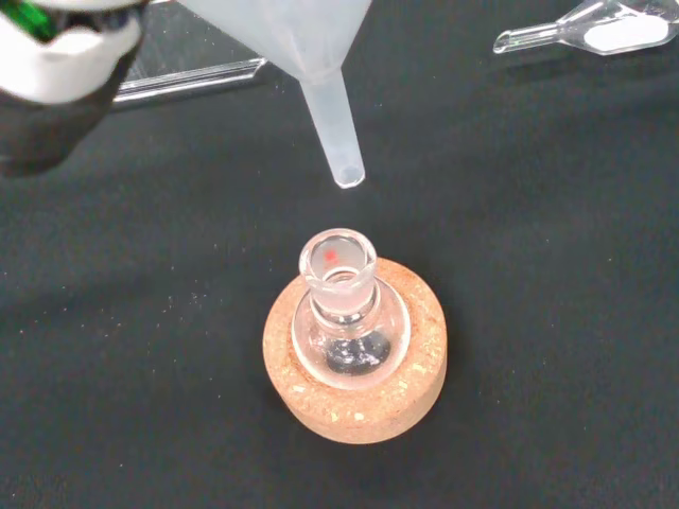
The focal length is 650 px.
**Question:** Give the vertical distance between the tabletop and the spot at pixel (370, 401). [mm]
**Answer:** Its height is 28mm.

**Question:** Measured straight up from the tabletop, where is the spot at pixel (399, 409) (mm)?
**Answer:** It's 27mm up.

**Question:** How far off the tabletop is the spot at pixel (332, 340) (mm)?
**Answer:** Its height is 46mm.

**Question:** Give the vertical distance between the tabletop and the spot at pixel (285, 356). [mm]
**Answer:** It's 28mm up.

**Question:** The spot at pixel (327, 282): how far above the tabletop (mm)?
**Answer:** It's 89mm up.

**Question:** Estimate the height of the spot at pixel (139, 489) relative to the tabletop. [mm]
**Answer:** It's 0mm up.

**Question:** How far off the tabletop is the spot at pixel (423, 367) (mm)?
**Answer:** Its height is 28mm.

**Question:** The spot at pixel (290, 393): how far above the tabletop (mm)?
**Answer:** It's 27mm up.

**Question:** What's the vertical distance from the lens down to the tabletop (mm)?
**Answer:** The camera is at 281mm.

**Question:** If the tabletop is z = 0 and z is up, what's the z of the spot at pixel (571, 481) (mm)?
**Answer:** Its height is 0mm.

